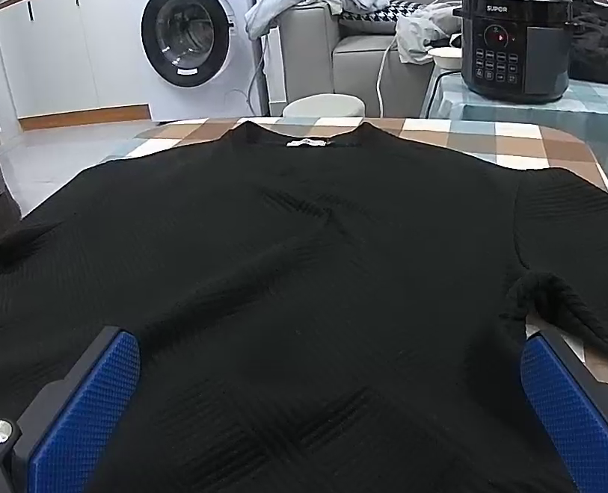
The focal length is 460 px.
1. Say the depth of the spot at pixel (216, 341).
12.0 in
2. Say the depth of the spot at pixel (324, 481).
8.4 in
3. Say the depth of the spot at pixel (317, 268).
14.3 in
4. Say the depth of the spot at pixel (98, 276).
15.0 in
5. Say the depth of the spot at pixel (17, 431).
2.8 in
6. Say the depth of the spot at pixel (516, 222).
15.0 in
